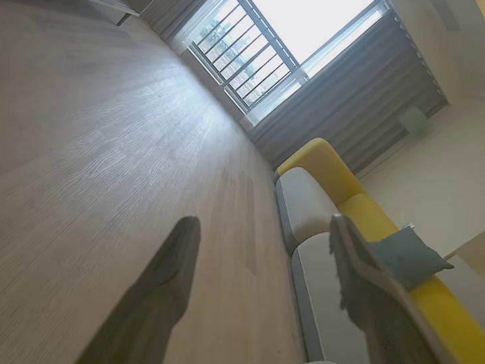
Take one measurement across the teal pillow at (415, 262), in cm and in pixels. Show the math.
Actual size ≈ 35.9 cm
Opposite edges: (392, 235), (429, 278)
Size in pixels = sqrt((429 - 392)^2 + (278 - 235)^2) = 57 px
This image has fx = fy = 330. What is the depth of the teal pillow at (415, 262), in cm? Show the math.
Distance = focal length * actual size / size in pixels = 330 * 35.9 / 57 = 207.8 cm
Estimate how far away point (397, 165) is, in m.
3.663
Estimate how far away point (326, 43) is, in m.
3.644
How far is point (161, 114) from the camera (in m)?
1.888
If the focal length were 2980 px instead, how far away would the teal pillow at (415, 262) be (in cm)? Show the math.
Distance = focal length * actual size / size in pixels = 2980 * 35.9 / 57 = 1876.9 cm
